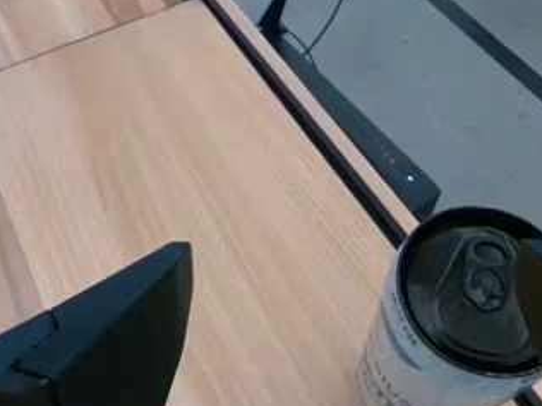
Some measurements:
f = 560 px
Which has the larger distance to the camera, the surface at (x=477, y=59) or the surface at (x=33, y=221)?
the surface at (x=477, y=59)
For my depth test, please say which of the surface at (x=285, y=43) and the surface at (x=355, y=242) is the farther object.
the surface at (x=285, y=43)
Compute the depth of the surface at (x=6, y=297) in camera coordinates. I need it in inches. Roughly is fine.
15 inches
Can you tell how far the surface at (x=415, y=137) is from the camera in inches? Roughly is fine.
58 inches
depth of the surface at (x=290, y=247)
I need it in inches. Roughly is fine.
14 inches
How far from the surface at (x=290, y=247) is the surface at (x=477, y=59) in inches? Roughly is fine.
59 inches
